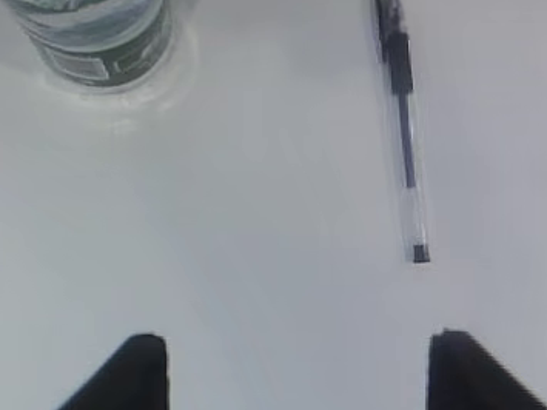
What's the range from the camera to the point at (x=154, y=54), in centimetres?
Around 31.5 centimetres.
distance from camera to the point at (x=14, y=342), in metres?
Around 0.336 metres.
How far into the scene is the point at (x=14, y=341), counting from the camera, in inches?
Around 13.2 inches.
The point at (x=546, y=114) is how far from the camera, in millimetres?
Around 376 millimetres.
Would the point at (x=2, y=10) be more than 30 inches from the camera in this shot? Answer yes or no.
No.
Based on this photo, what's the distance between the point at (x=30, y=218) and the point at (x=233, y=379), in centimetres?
Around 11.7 centimetres.
